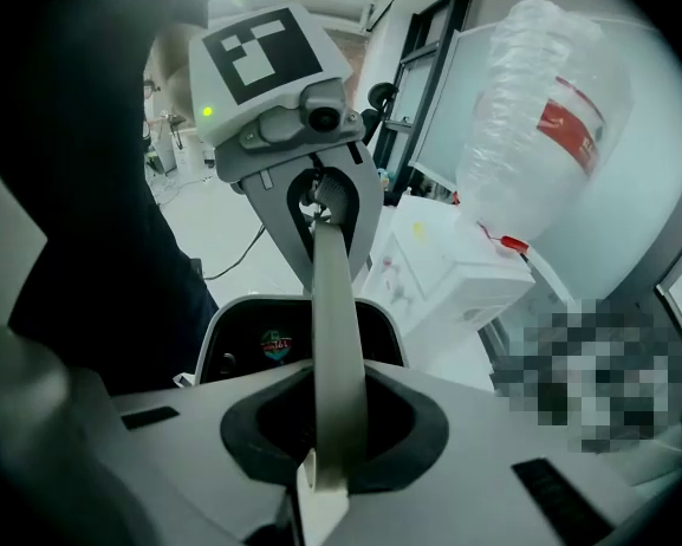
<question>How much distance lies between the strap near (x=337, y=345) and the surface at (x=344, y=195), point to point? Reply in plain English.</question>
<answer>Roughly 0.104 meters in a straight line.</answer>
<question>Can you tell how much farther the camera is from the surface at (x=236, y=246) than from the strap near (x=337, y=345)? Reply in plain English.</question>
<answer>By about 1.187 meters.</answer>
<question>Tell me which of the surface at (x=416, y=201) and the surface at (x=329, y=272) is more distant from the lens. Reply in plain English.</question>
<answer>the surface at (x=416, y=201)</answer>
